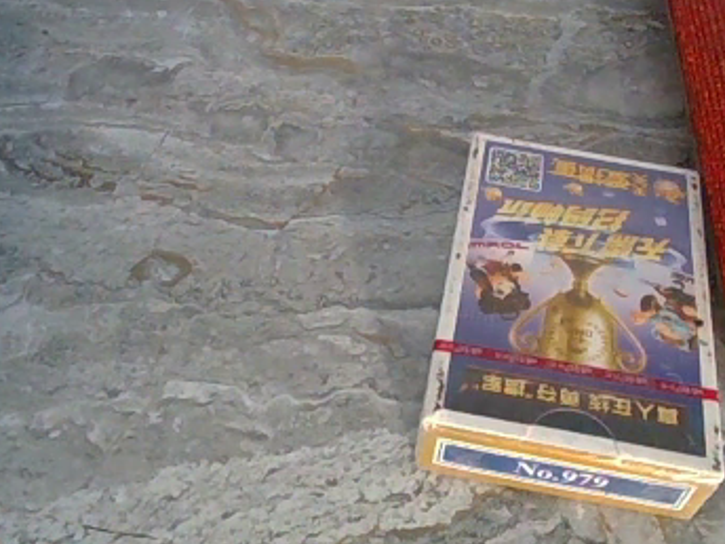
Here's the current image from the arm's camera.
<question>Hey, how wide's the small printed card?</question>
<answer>roughly 5.8 cm</answer>
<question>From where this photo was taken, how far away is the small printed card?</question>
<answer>roughly 17.1 cm</answer>
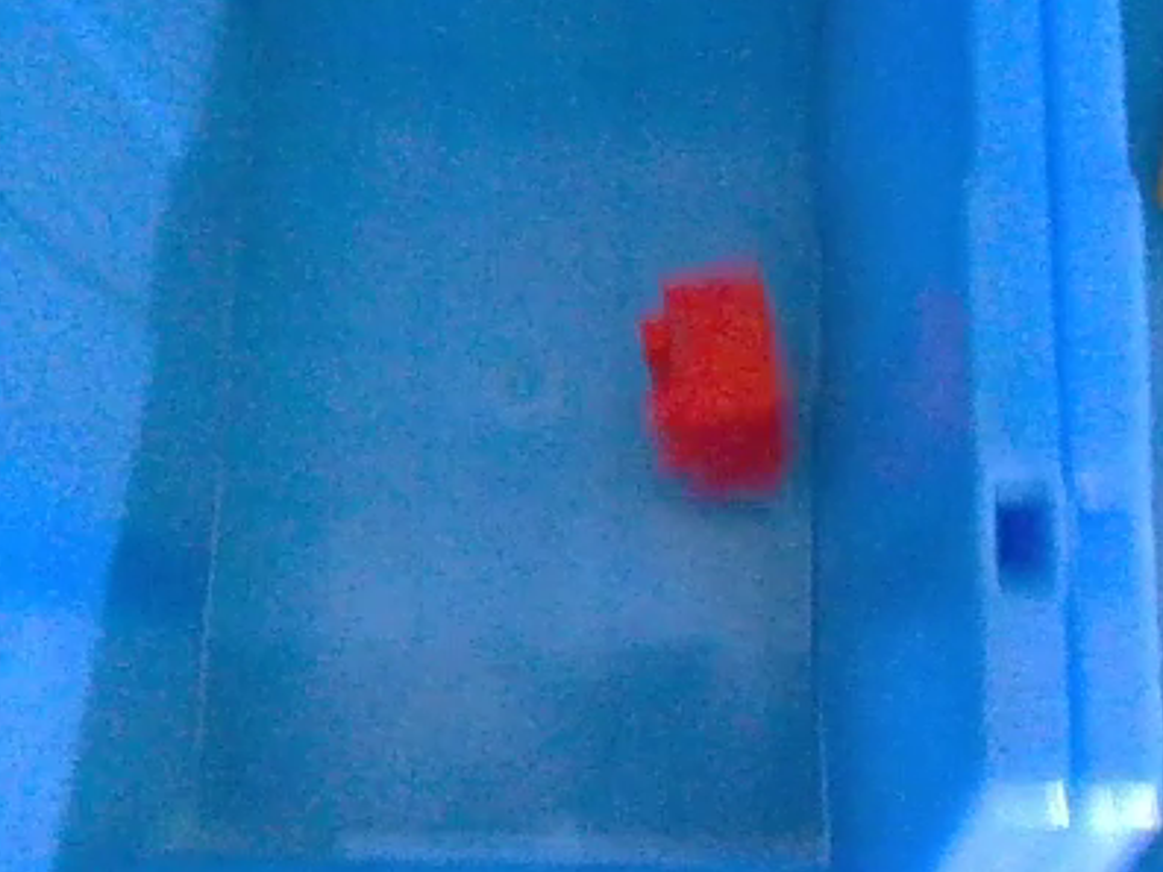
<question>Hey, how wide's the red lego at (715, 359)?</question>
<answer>roughly 2.5 cm</answer>
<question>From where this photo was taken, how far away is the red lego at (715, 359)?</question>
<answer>roughly 22.3 cm</answer>
